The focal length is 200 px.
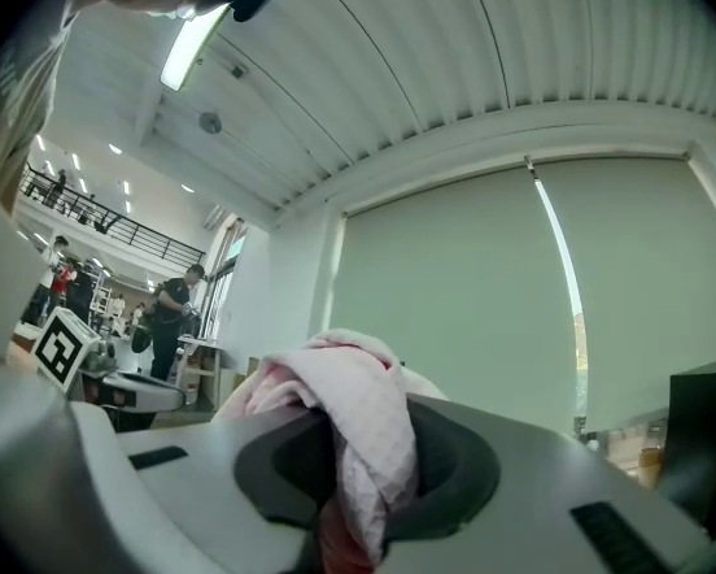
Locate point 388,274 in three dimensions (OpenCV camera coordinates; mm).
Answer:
(237, -97, 1515)

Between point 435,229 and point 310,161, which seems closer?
point 435,229

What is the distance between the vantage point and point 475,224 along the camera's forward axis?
47.84 inches

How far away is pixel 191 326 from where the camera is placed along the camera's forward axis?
431.4cm

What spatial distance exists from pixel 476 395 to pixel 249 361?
2163mm

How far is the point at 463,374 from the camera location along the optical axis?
98.2 cm

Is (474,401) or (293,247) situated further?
(293,247)

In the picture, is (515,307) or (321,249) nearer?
(515,307)

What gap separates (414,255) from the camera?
1.433 metres

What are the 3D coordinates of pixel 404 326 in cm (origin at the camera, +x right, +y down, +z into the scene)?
(31.4, 27.2, 130.4)

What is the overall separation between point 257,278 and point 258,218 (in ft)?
2.612

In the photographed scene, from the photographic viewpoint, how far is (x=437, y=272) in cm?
127.8

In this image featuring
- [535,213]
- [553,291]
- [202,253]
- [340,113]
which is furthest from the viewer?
[202,253]

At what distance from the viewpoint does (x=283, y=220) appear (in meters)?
2.468

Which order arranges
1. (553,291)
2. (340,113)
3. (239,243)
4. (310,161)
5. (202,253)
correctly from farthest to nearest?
1. (202,253)
2. (239,243)
3. (310,161)
4. (340,113)
5. (553,291)

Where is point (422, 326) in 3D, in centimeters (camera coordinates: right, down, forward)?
(41.9, 25.9, 122.6)

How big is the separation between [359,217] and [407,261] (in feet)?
2.613

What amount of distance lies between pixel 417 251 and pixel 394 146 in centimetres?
101.8

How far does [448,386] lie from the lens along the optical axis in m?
1.010

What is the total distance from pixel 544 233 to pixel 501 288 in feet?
1.571

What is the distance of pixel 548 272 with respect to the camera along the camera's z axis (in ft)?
2.797

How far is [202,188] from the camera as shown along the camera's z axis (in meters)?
1.865

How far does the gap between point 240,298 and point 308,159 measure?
2055mm
